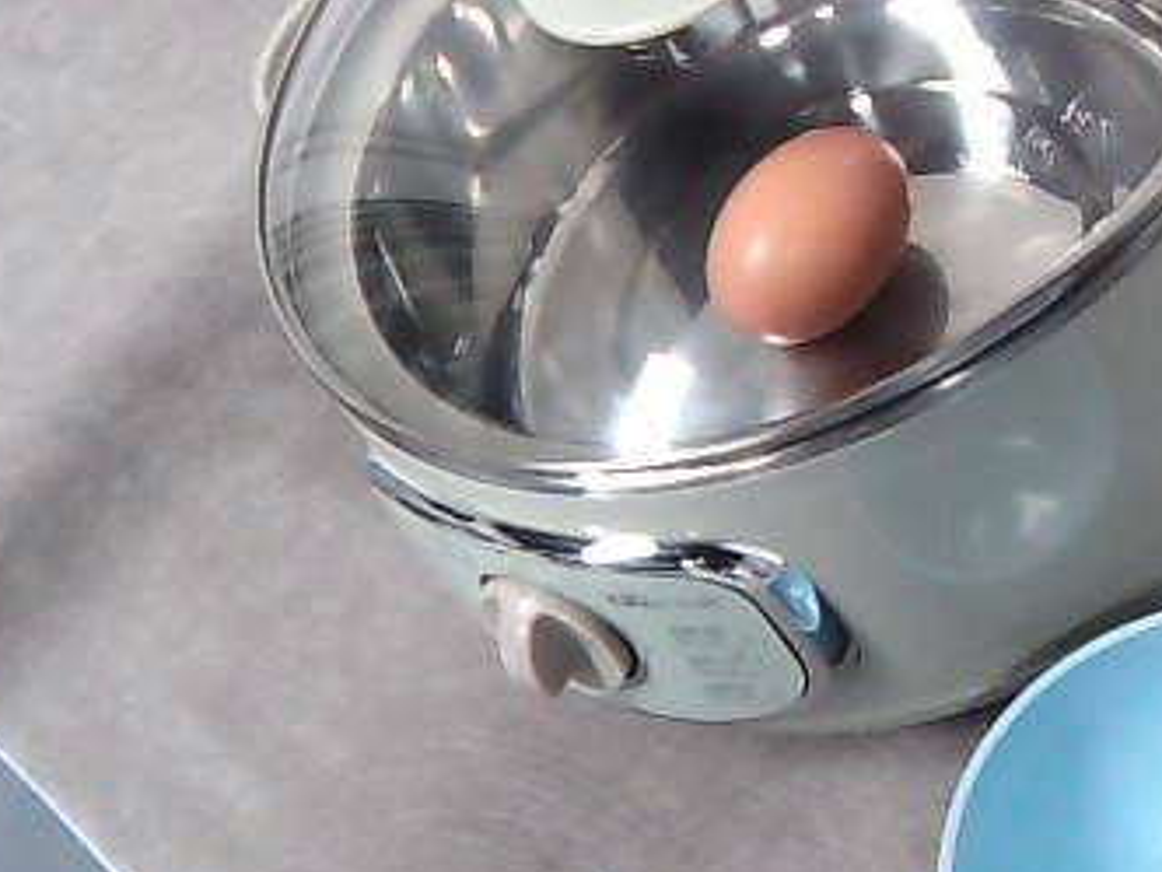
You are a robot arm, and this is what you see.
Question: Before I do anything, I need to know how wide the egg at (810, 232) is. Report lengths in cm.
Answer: roughly 5.5 cm

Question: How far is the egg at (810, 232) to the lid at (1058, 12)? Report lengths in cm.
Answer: roughly 8.5 cm

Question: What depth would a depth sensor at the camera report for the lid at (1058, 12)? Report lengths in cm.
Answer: roughly 38.8 cm

